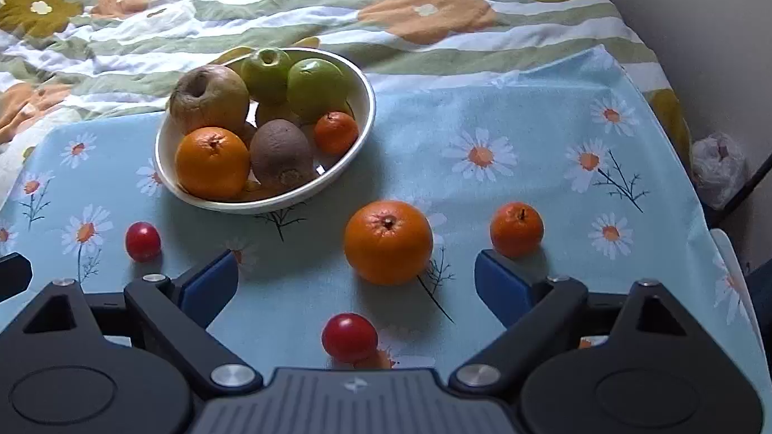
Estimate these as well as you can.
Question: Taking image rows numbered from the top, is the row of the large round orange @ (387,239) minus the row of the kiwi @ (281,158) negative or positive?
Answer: Positive.

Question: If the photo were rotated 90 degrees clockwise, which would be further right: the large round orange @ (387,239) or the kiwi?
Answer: The kiwi.

